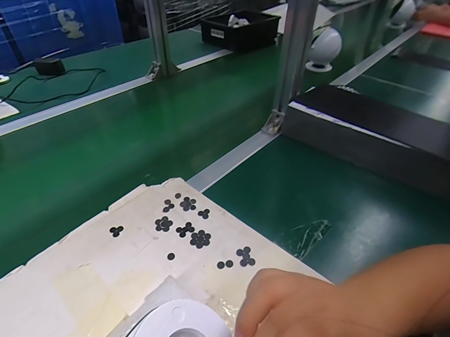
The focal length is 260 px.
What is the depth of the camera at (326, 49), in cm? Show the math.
Edge pixels: (334, 28), (313, 71)
Real span ≈ 16.6 cm
Apparent span = sqrt((334 - 313)^2 + (71 - 28)^2) = 48 px
Distance = focal length * real span / apparent span = 260 * 16.6 / 48 = 89.9 cm
